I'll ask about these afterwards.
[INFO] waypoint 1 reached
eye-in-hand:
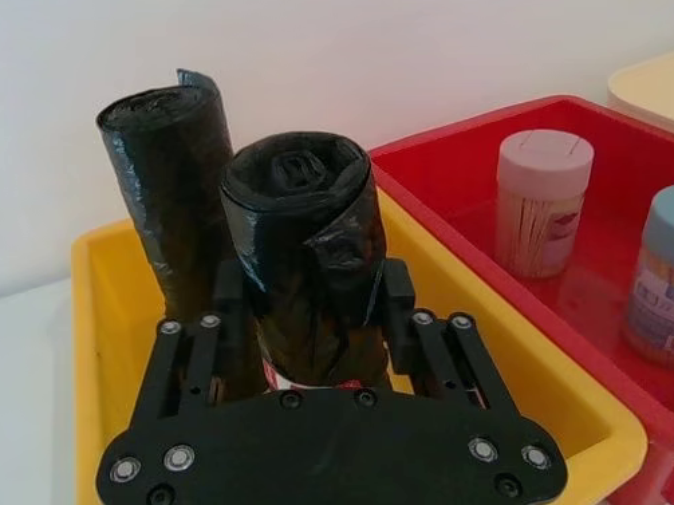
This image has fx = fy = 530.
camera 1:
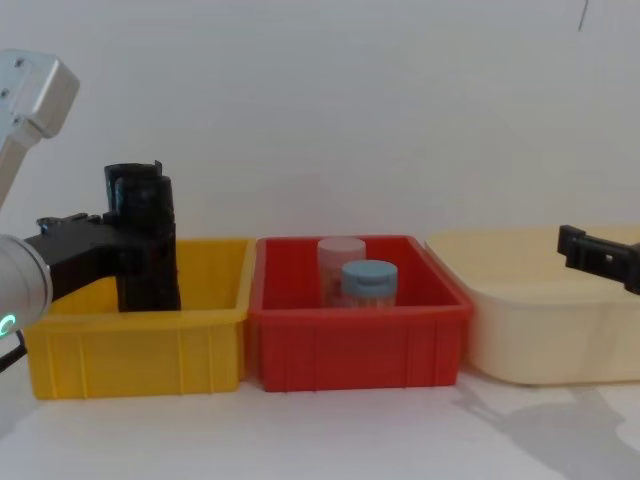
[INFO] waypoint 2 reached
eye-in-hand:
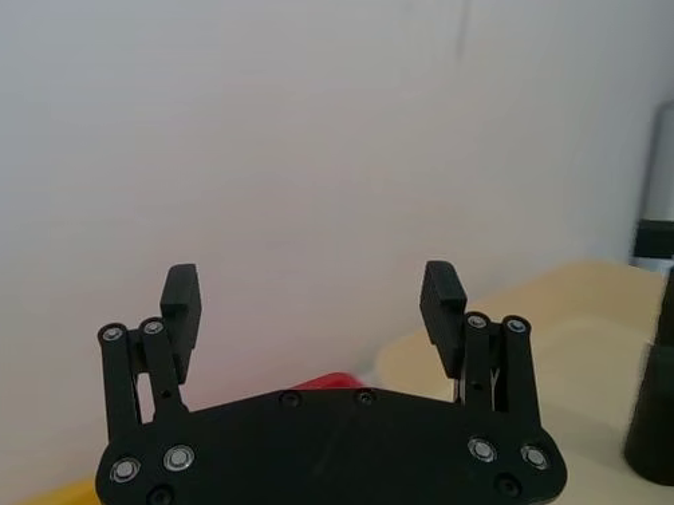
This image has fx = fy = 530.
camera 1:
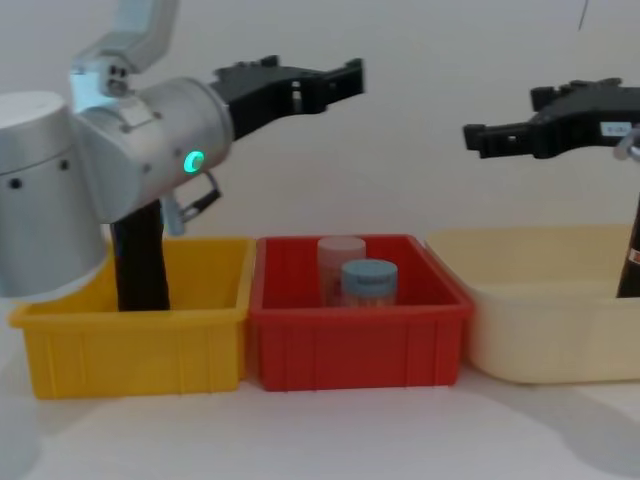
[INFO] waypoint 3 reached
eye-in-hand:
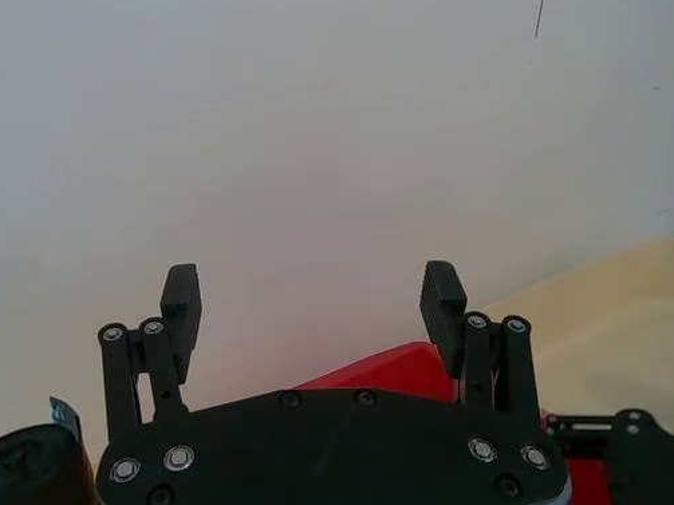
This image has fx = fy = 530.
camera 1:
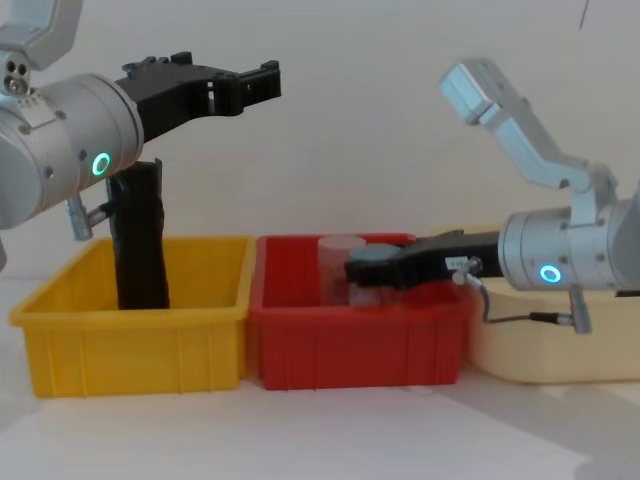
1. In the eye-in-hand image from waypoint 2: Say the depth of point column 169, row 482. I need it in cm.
about 10.0 centimetres
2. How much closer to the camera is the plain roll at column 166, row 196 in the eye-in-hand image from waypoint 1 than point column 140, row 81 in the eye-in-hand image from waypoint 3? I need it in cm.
13.2 centimetres
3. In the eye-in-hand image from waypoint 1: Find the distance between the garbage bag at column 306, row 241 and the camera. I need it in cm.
about 15.6 centimetres
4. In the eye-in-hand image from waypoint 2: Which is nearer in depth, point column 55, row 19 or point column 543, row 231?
point column 55, row 19
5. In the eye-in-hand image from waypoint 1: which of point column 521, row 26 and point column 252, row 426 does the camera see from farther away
point column 521, row 26
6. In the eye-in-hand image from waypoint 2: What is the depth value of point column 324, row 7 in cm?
about 41.7 centimetres
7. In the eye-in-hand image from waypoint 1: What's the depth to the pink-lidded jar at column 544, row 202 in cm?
about 32.8 centimetres
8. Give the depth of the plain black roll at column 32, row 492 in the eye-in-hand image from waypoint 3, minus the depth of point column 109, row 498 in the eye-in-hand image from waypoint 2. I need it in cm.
11.6 centimetres
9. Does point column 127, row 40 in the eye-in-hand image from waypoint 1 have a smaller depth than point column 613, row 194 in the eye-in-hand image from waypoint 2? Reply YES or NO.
YES
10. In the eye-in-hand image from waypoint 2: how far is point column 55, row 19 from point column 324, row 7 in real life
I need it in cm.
about 20.7 centimetres
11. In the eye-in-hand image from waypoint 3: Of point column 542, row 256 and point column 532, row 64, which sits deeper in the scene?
point column 542, row 256
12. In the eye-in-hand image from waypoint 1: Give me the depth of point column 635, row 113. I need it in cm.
about 39.6 centimetres
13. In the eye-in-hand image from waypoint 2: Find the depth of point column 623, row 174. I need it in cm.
about 80.6 centimetres
